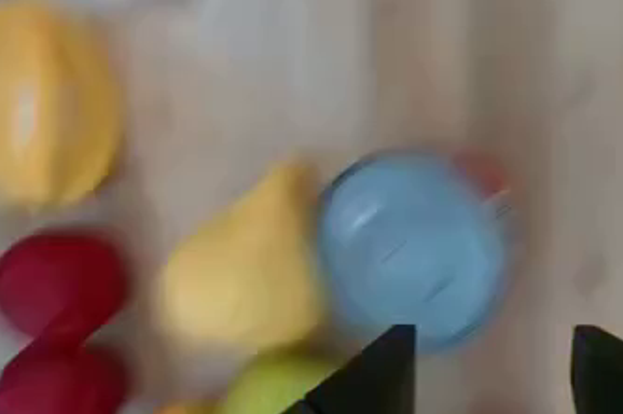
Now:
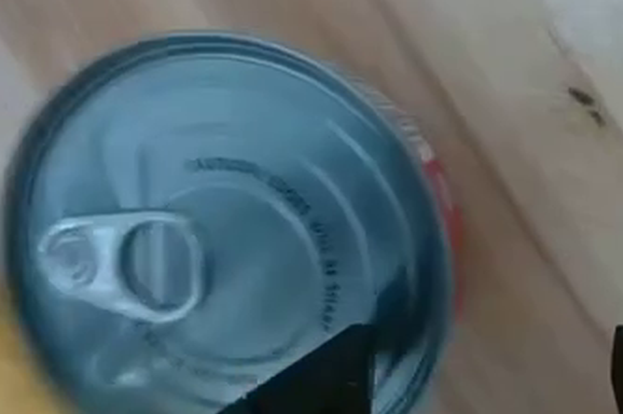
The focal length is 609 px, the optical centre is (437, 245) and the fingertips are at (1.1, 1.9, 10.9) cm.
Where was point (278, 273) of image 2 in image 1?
[416, 275]
